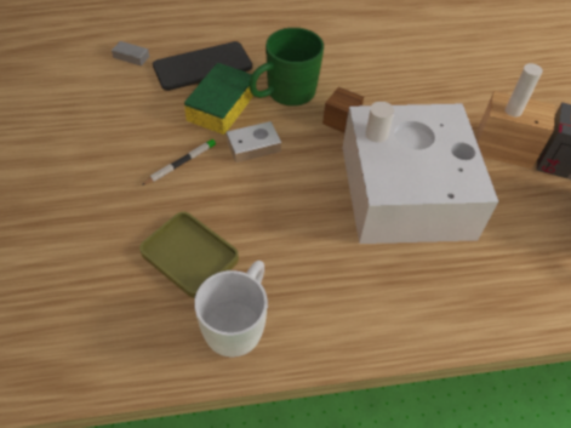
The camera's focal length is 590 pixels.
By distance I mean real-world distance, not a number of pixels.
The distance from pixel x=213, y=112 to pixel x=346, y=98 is 17.7 cm.
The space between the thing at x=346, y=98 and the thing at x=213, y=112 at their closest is 10.9 cm.
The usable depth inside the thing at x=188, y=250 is 0.8 cm.
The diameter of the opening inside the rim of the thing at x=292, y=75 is 7.2 cm.
